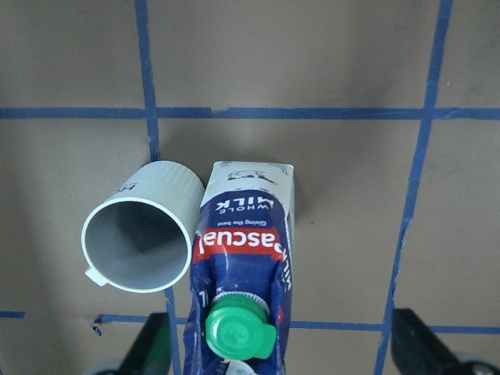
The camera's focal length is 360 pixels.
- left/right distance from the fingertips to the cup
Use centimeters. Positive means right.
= -12.1
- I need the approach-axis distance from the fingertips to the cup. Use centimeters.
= 18.6
